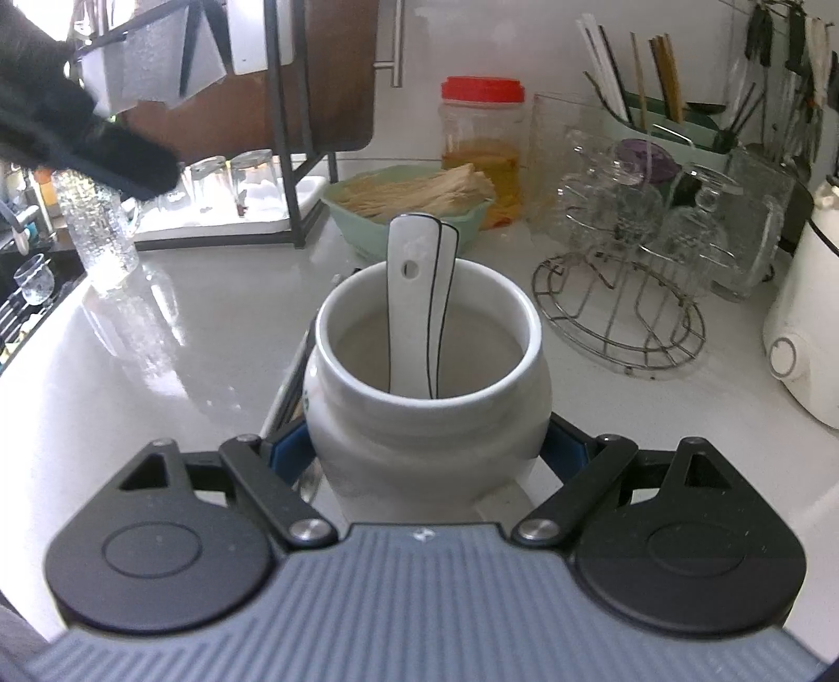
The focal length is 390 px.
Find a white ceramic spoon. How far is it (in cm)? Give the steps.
Position in the image: (415, 294)
Edge pixels: (387, 302), (446, 309)
Size in pixels = √((446 − 387)² + (309 − 302)²) = 59 px
Real size ≈ 1.8 cm
Depth = focal length × real size / size in pixels = 390 × 1.8 / 59 = 11.9 cm
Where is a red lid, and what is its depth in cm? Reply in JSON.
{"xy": [482, 90], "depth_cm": 34.4}
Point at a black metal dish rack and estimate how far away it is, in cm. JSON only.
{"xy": [278, 121], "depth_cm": 31.0}
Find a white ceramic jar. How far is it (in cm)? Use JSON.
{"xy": [428, 404], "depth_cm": 8.2}
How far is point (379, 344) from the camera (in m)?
0.129
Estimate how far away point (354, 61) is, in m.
0.359
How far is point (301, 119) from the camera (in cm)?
37.8
